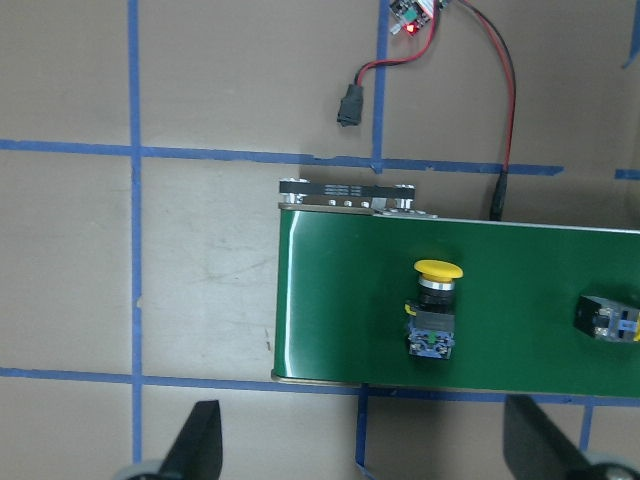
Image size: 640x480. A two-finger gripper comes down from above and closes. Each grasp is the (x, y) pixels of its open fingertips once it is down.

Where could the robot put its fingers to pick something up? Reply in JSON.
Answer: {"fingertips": [[331, 98], [375, 113]]}

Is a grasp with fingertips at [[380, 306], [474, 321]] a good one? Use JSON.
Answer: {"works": true}

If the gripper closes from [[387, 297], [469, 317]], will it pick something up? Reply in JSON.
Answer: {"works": true}

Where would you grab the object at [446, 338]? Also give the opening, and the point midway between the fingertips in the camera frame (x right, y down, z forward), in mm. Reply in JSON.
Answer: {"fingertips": [[394, 301], [463, 313]], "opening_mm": 61, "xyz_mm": [91, 56, 396]}

